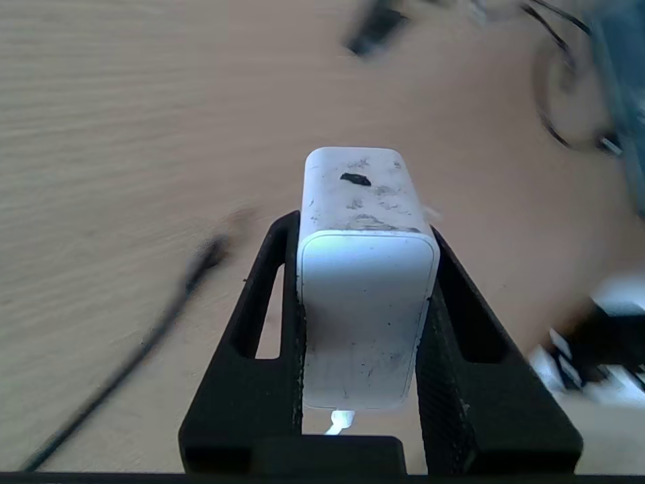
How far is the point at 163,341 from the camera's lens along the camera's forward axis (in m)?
0.228

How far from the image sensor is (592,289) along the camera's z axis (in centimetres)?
52.0

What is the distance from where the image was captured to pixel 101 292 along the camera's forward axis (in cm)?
21.0

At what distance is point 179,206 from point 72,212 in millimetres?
52

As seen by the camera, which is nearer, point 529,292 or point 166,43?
point 166,43

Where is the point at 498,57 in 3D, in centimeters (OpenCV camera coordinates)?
(18.1, -19.0, 45.6)

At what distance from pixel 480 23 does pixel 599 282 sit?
1.097 feet

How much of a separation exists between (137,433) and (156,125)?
0.160 meters

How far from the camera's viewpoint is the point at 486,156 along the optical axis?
1.388ft

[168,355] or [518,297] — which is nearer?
[168,355]

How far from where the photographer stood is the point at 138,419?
0.219m

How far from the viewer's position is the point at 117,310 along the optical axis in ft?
0.702

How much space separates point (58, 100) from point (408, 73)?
27.0 centimetres

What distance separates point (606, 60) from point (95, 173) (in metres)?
0.666

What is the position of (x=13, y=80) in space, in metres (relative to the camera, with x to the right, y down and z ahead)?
(-0.139, -0.073, 0.194)

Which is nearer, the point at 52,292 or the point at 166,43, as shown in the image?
the point at 52,292

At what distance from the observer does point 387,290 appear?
0.099 metres

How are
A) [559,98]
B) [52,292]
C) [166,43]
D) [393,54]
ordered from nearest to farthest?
[52,292] < [166,43] < [393,54] < [559,98]

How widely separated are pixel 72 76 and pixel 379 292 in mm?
195

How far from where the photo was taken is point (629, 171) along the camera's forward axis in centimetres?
61.1

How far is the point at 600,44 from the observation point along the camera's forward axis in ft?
1.961

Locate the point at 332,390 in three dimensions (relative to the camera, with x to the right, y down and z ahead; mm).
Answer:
(3, 40, 118)

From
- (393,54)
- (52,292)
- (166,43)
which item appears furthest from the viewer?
(393,54)
